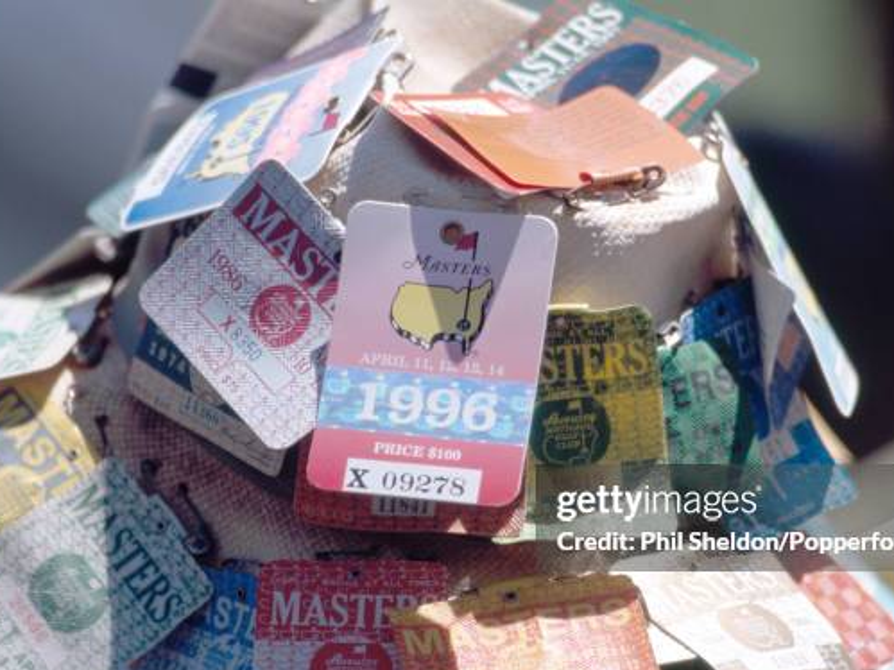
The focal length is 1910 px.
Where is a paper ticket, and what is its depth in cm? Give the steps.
Position in the image: (434, 353)
Opposite edges: (405, 497), (466, 214)
Size in the image = √((466 - 405)² + (497 - 214)²) = 289 px
Real size ≈ 8.7 cm
Distance = focal length · real size / size in the image = 1910 · 8.7 / 289 = 57.5 cm
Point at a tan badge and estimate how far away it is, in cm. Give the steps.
Position in the image: (527, 656)
Opposite edges: (405, 667), (649, 645)
Size in the image = √((649 - 405)² + (667 - 645)²) = 245 px
Real size ≈ 7.5 cm
Distance = focal length · real size / size in the image = 1910 · 7.5 / 245 = 58.5 cm
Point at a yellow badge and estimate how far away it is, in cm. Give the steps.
Position in the image: (599, 389)
Opposite edges: (592, 463), (604, 310)
Size in the image = √((604 - 592)² + (463 - 310)²) = 153 px
Real size ≈ 4.8 cm
Distance = focal length · real size / size in the image = 1910 · 4.8 / 153 = 59.9 cm
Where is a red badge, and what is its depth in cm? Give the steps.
Position in the image: (400, 511)
Opposite edges: (294, 497), (522, 525)
Size in the image = √((522 - 294)² + (525 - 497)²) = 230 px
Real size ≈ 7.1 cm
Distance = focal length · real size / size in the image = 1910 · 7.1 / 230 = 59.0 cm
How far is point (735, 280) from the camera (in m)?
0.66
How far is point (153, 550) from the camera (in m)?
0.62
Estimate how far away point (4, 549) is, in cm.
61.9
